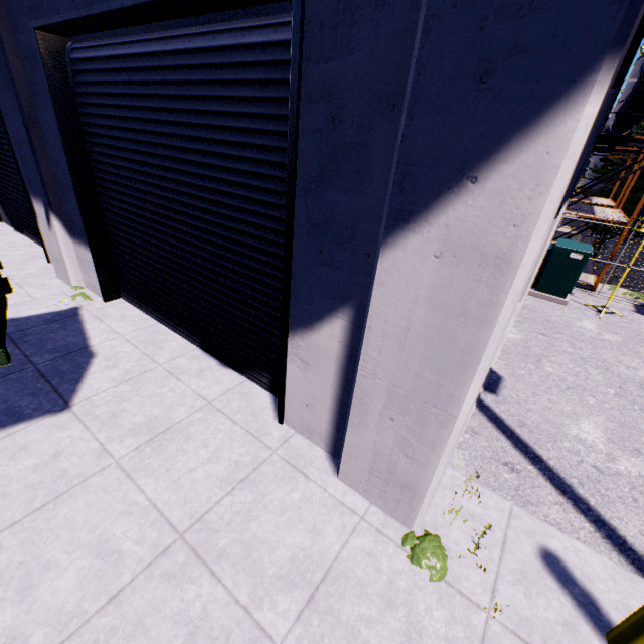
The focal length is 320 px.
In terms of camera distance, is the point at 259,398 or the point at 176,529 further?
the point at 259,398

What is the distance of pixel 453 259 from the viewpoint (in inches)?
83.0

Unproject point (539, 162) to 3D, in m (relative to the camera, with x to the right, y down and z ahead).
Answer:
(1.14, -0.83, 1.68)

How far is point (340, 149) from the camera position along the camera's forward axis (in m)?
2.54

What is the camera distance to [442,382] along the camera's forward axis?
2.47m

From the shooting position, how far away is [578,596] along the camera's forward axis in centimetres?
291

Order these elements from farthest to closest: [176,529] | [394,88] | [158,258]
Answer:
[158,258] → [176,529] → [394,88]

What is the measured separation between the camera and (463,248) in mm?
2049

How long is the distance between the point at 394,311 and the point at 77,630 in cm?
339

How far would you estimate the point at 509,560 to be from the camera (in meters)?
3.12

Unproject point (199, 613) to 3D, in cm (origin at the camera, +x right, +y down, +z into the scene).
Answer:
(-97, 232, 256)

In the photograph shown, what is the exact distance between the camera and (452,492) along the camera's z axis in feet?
12.1

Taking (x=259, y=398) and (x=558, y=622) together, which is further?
(x=259, y=398)

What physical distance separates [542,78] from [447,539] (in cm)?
376

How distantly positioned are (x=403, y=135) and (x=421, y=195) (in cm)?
39

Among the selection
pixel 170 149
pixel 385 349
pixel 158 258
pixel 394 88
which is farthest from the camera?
pixel 158 258

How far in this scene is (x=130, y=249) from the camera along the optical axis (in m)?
5.93

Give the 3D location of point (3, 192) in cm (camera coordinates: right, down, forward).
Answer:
(-950, -386, 961)

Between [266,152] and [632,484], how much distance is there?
6088 mm

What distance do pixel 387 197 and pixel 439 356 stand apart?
1.22 metres

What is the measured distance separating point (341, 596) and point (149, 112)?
5.85 metres

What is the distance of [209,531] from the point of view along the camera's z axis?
309 cm

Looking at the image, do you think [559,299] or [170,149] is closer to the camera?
[170,149]
